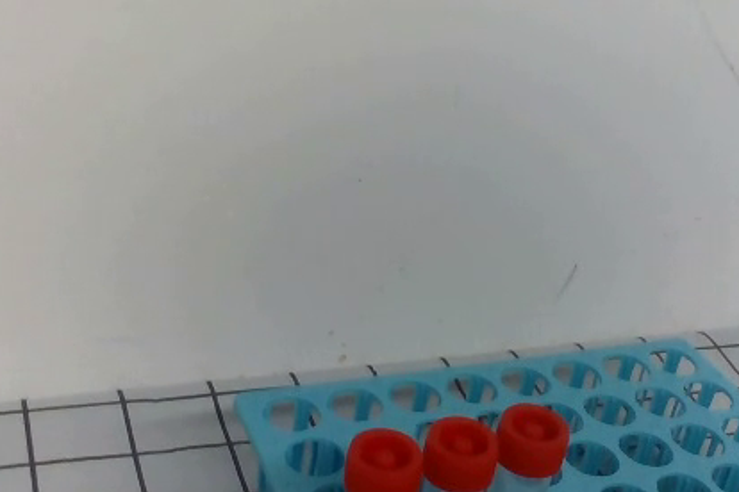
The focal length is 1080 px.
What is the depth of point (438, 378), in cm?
59.9
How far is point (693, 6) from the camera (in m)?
0.60
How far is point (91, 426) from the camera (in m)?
0.60
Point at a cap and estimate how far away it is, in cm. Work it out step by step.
Location: (386, 460)
Endpoints: (345, 468), (422, 468)
Apparent size = 422 − 345 = 77 px
Real size ≈ 3.0 cm
Depth = focal length × real size / apparent size = 1080 × 3.0 / 77 = 42.1 cm
